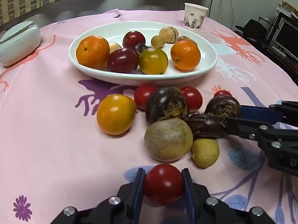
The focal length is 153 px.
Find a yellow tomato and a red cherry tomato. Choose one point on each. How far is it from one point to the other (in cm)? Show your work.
Yellow tomato: pixel (115, 114), depth: about 12.9 cm
Red cherry tomato: pixel (162, 184), depth: about 9.9 cm
Difference across the image: about 6.5 cm
Depth difference = 12.9 - 9.9 = 3.0 cm
Straight-line distance = sqrt(difference across the image^2 + depth difference^2) = sqrt(6.5^2 + 3.0^2) = 7.2 cm
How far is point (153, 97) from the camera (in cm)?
13.9
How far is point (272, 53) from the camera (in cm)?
84.1
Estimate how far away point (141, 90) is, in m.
0.16
